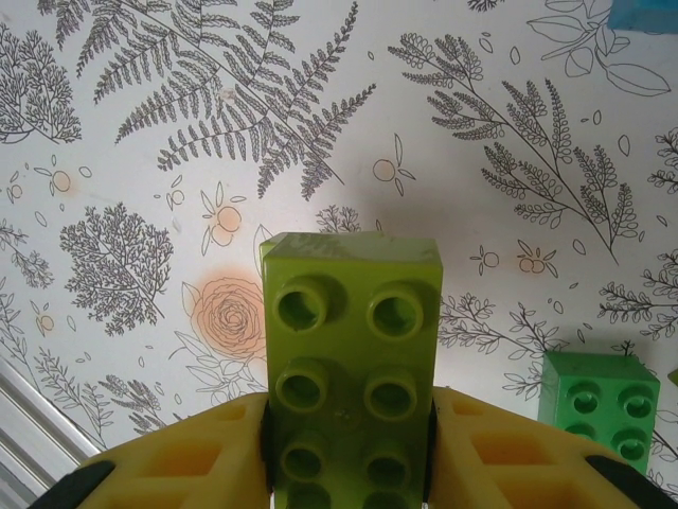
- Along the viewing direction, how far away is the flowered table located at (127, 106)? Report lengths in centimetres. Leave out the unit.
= 17
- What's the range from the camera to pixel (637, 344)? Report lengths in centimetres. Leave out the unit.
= 15
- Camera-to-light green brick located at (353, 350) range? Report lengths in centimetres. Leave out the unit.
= 8
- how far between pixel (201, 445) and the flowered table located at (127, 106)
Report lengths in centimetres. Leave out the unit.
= 15
